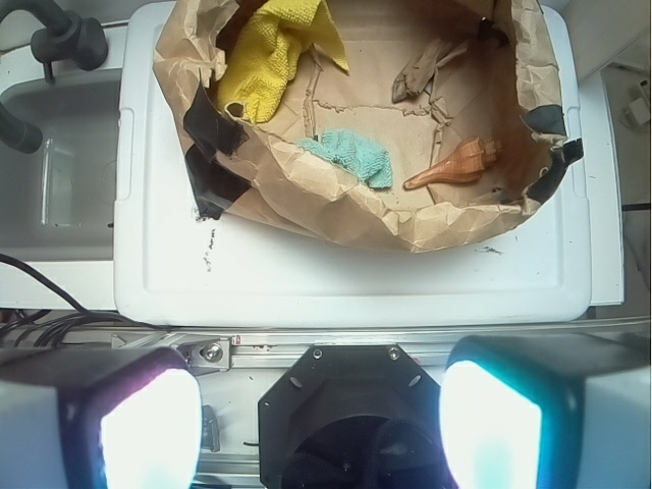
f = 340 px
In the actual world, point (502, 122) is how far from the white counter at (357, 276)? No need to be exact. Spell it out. eighteen centimetres
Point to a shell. (454, 165)
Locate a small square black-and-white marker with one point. not in frame
